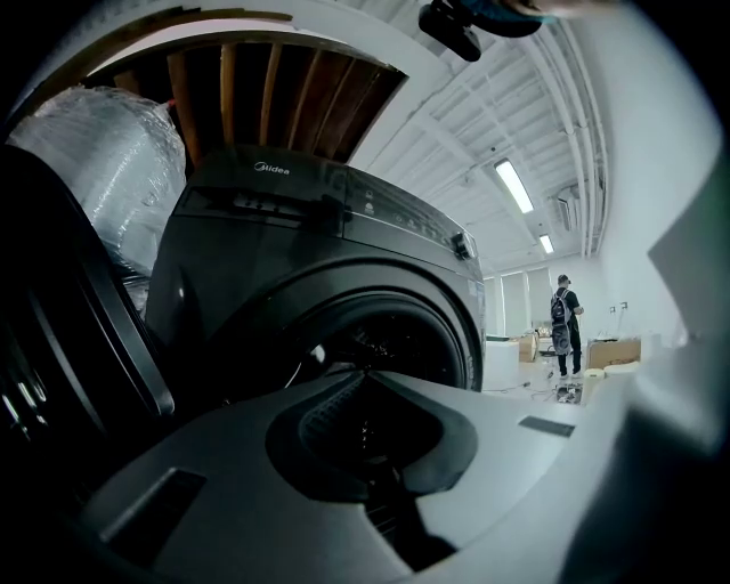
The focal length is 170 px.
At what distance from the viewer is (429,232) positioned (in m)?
0.276

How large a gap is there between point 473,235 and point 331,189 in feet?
13.666

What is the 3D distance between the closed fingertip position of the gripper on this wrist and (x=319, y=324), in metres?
0.084

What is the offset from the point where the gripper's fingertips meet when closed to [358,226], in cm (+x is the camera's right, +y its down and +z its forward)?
(-1.0, -13.2, 10.0)

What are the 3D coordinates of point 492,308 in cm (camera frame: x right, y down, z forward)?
(432.3, 64.4, 486.7)

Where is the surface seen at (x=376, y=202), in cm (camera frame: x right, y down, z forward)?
(2.3, -12.5, 23.3)

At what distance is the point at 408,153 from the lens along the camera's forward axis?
1.741m

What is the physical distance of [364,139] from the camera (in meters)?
1.408

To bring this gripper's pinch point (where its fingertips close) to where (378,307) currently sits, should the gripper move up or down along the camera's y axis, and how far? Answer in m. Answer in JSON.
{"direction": "up", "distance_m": 0.030}

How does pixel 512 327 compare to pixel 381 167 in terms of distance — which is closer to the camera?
pixel 381 167

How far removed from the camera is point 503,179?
1445 millimetres

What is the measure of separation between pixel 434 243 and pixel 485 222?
3647mm

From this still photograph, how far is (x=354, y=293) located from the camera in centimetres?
20.4

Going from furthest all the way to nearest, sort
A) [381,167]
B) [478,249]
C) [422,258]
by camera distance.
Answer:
1. [478,249]
2. [381,167]
3. [422,258]

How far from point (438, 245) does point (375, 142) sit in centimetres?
181.9

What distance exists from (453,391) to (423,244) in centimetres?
23.1

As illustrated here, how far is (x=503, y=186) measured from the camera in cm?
180.4

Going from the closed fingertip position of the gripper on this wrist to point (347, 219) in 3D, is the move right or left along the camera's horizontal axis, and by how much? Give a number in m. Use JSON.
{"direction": "left", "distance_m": 0.025}

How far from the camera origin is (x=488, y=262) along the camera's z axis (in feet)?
15.035

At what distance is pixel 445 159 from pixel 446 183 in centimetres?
43.7

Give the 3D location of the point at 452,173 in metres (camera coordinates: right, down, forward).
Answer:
(1.242, -1.565, 1.928)

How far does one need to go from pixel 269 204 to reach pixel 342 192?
95 millimetres

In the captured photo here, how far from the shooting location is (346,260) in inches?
7.72

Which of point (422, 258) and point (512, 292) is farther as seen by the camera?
point (512, 292)

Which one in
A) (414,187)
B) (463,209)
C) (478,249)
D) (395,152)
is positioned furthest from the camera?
(478,249)

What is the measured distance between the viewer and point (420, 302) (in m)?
0.254

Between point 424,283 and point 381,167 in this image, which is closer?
point 424,283
